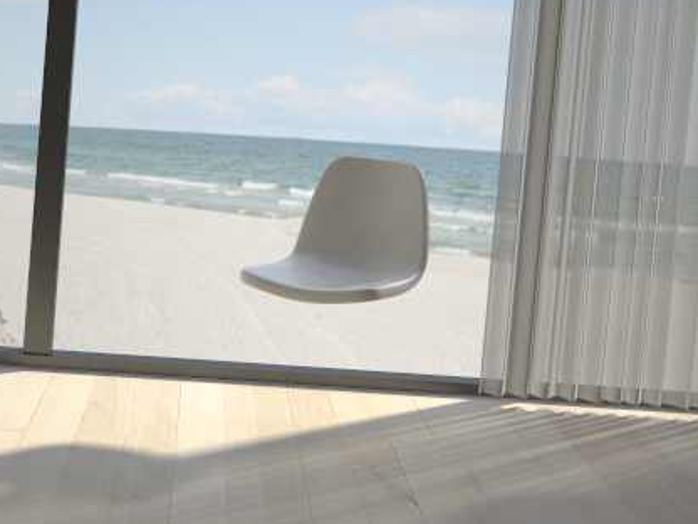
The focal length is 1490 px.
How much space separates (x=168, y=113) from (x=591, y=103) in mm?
10488

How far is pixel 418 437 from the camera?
377 cm

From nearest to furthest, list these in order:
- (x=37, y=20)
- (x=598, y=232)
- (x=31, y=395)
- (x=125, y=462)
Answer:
1. (x=125, y=462)
2. (x=31, y=395)
3. (x=598, y=232)
4. (x=37, y=20)

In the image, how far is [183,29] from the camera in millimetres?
14166

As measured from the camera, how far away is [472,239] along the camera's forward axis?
14.5 m

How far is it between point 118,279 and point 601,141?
10.7m

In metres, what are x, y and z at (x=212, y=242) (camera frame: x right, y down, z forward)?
(-1.33, -0.19, 14.49)

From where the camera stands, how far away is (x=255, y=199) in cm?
1446

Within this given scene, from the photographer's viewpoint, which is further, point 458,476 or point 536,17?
point 536,17

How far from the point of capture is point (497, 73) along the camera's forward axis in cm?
1423

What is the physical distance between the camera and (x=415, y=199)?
12.5ft

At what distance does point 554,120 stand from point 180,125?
34.2 feet

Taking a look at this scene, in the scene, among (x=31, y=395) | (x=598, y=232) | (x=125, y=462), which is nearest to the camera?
(x=125, y=462)

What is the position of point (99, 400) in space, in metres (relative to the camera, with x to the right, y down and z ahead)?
(-0.64, 0.35, 3.86)

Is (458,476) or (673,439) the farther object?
(673,439)

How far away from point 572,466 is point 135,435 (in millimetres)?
1049

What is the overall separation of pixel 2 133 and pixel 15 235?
0.99m

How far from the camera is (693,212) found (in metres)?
4.16

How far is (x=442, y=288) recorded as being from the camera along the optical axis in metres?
14.5

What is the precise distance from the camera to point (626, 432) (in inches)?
158

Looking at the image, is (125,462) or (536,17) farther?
(536,17)

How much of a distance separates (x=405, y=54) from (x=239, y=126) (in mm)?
1756

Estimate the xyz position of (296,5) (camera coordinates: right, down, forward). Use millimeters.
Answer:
(-511, -2473, 14207)
